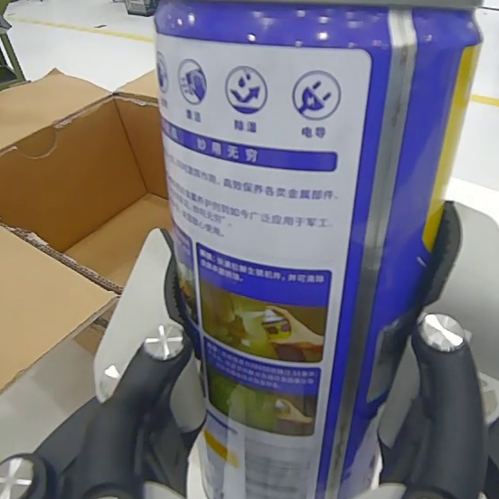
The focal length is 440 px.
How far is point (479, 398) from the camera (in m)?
0.073
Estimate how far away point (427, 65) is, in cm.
6.8
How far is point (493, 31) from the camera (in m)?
3.152
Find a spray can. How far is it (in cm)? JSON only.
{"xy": [319, 41], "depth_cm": 6.4}
